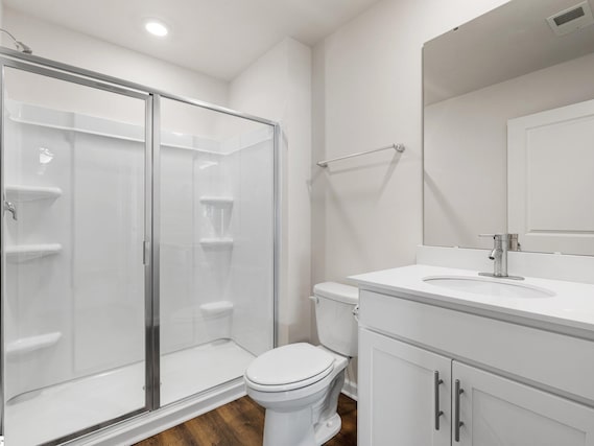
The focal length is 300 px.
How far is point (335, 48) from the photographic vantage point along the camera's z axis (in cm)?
202

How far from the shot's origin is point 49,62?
1.41 m

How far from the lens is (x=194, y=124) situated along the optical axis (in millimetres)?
2378

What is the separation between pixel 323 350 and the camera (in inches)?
61.0

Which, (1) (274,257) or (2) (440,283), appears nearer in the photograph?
(2) (440,283)

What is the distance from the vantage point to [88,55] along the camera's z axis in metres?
2.17

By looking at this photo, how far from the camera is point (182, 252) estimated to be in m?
2.20

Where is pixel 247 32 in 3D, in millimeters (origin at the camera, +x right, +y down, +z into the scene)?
(-333, -1310, 2081)

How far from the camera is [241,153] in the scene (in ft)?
7.68

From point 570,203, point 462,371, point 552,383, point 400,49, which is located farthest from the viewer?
point 400,49

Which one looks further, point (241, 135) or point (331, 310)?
point (241, 135)

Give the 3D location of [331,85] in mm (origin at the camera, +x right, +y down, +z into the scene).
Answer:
(241, -944, 2045)

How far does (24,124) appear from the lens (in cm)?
171

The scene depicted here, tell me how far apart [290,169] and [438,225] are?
106 cm

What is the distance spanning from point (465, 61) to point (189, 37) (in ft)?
5.95

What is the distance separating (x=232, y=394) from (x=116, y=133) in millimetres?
1830

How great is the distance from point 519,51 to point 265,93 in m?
1.63

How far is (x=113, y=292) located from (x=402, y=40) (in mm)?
2348

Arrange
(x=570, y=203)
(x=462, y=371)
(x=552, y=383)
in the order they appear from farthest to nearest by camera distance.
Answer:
(x=570, y=203) > (x=462, y=371) > (x=552, y=383)

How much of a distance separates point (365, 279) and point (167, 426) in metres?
1.38

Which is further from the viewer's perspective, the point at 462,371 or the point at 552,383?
the point at 462,371

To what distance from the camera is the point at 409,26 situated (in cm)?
159

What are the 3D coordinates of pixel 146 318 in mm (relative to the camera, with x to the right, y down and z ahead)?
(-850, 540, 1739)
